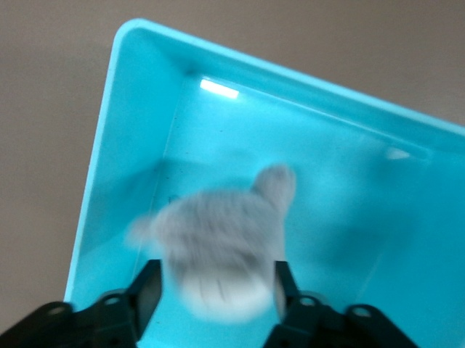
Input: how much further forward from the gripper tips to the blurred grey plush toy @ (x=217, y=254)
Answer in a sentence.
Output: The approach depth from the fingertips to the blurred grey plush toy @ (x=217, y=254) is about 0.5 cm.
